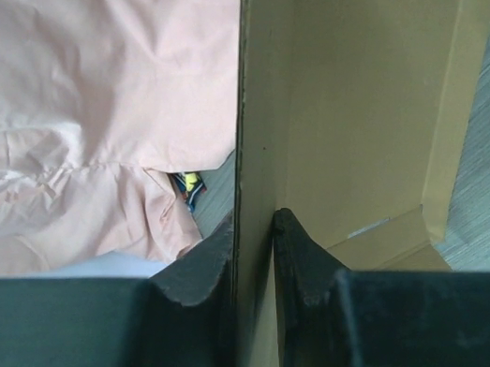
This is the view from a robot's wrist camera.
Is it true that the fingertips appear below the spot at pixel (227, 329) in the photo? no
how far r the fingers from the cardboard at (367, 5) 141 millimetres
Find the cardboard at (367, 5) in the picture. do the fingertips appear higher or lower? lower
